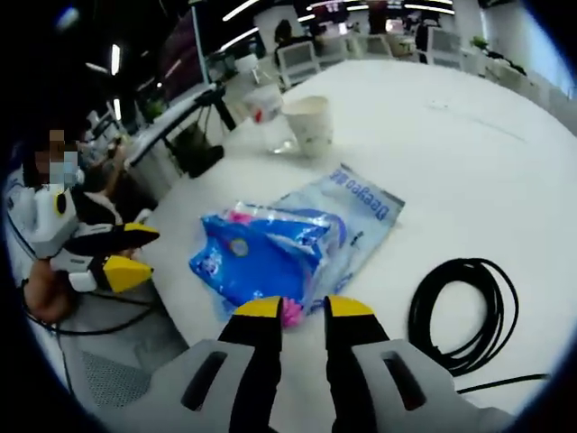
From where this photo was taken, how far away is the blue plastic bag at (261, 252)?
approx. 6.5 inches
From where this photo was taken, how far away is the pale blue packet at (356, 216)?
approx. 7.3 inches
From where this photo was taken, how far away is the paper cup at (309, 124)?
approx. 9.0 inches
